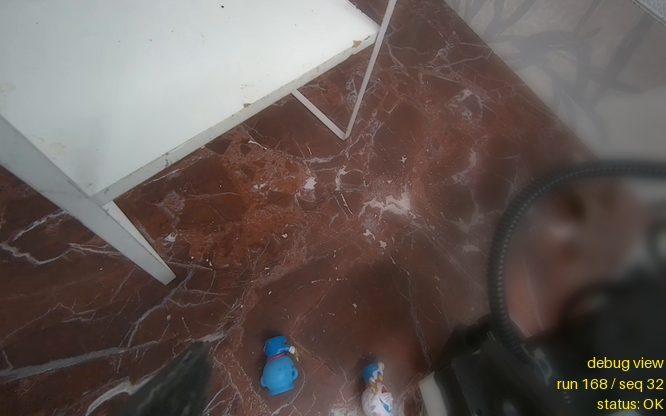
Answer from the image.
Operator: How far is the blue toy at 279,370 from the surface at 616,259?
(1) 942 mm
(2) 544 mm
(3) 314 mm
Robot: (2) 544 mm
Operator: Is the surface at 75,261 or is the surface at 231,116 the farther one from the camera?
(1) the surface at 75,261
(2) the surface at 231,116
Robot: (1) the surface at 75,261
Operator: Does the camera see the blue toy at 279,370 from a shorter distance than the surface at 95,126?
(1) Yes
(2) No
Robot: (2) No
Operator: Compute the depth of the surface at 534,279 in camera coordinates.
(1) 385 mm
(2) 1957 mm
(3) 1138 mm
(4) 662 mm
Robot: (1) 385 mm
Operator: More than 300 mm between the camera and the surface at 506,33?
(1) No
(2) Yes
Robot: (2) Yes
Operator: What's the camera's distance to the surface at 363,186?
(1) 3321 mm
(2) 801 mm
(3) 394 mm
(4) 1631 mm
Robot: (3) 394 mm
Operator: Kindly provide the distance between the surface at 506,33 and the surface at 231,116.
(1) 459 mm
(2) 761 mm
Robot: (2) 761 mm
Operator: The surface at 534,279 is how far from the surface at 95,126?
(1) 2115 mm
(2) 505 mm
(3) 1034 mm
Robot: (2) 505 mm
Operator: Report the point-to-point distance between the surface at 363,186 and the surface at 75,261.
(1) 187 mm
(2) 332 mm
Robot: (2) 332 mm
